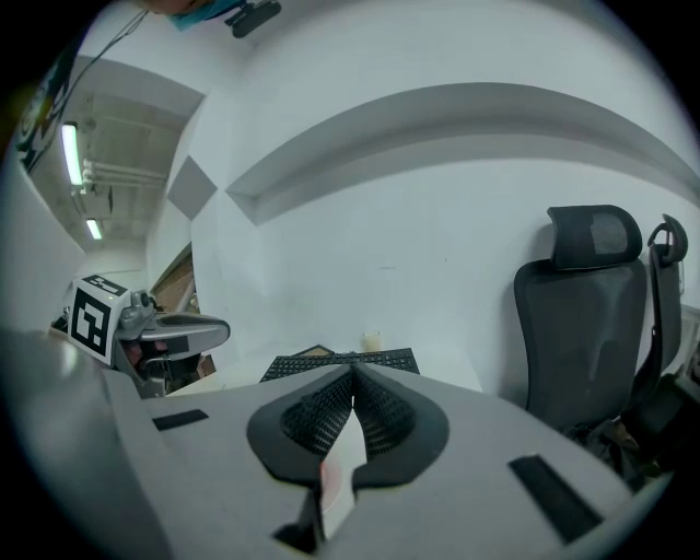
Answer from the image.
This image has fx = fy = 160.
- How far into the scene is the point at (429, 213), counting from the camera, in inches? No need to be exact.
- It's roughly 18 in from the lens.
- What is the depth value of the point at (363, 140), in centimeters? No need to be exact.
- About 47 cm from the camera.
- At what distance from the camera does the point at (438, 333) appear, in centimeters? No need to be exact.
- Close to 47 cm.
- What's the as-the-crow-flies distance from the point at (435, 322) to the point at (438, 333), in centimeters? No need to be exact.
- About 4 cm.
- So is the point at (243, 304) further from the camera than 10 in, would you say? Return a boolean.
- True
